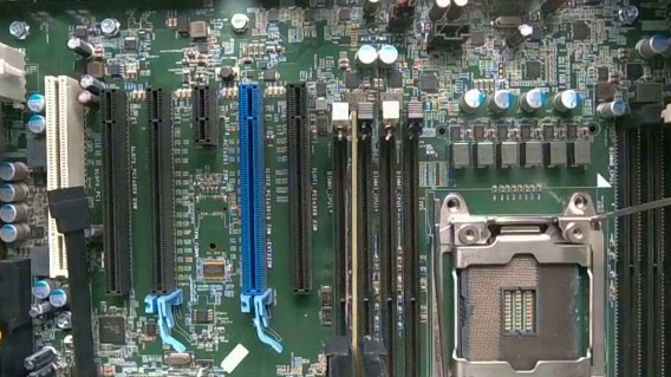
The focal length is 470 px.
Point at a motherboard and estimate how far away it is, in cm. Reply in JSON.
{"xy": [311, 169], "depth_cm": 20.6}
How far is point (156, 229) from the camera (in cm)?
20.2
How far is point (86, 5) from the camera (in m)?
0.208
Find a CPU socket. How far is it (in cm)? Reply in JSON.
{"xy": [520, 335], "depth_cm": 20.2}
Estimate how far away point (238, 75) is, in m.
0.207
